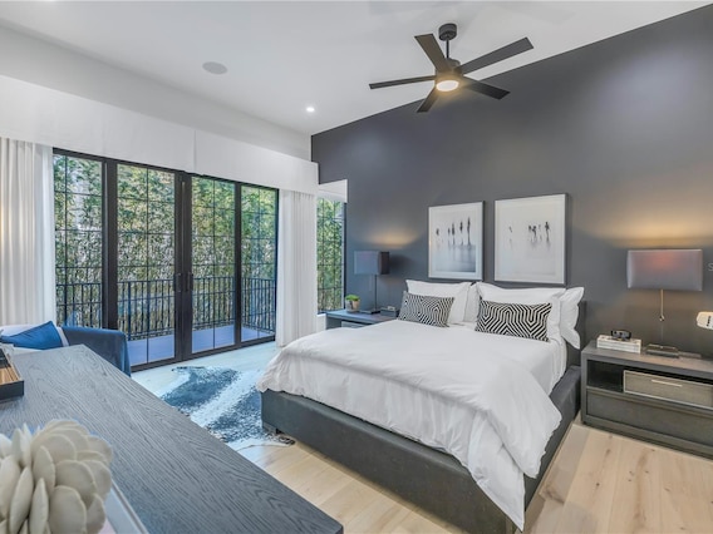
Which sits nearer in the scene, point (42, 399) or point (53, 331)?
point (42, 399)

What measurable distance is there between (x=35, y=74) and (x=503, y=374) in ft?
14.3

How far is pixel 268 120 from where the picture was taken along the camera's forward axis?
4.85 metres

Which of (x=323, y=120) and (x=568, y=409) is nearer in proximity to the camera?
(x=568, y=409)

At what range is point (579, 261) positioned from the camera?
3.34 meters

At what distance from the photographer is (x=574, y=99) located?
11.0ft

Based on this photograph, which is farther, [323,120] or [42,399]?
[323,120]

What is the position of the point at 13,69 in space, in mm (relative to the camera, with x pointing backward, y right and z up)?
(-2963, -2856, 1645)

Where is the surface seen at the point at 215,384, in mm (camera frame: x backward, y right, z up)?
(-3510, -1381, -1146)

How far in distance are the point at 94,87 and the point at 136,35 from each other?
77cm

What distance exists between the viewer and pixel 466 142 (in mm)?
4029

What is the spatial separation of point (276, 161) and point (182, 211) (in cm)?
141

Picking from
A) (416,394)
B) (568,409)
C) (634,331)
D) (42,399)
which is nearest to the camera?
(42,399)

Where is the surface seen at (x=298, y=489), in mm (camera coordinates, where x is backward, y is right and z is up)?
(-2029, -329, -1254)

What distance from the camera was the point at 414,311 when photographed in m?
3.67

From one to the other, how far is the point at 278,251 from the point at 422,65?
297 centimetres

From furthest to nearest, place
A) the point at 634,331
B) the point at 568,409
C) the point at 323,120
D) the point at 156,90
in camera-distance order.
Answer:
the point at 323,120
the point at 156,90
the point at 634,331
the point at 568,409

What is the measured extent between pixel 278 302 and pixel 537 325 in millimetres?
3344

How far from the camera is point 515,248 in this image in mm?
3650

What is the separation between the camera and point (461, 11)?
9.23 ft

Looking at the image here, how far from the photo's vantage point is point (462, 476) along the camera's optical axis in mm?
1681

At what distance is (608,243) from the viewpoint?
320 cm

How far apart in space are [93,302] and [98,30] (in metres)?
2.45
